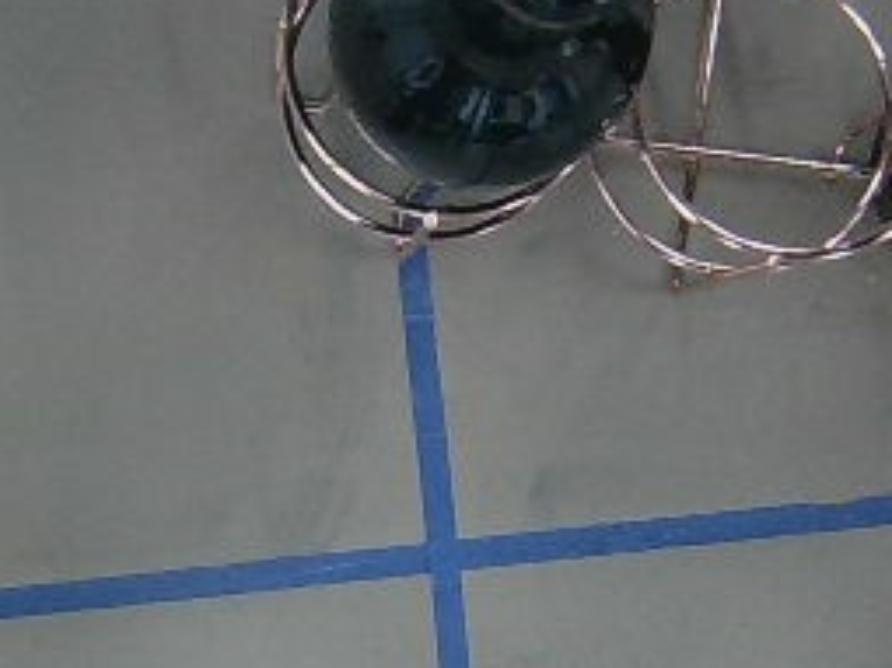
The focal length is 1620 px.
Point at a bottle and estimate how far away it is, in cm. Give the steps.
Location: (442, 64)
Opposite edges: (330, 13), (652, 13)
Span in the image = 652 - 330 = 322 px
Physical span ≈ 6.8 cm
Depth = focal length · physical span / span in the image = 1620 · 6.8 / 322 = 34.2 cm
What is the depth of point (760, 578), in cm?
51.4
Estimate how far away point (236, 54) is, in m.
0.51
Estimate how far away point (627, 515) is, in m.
0.51
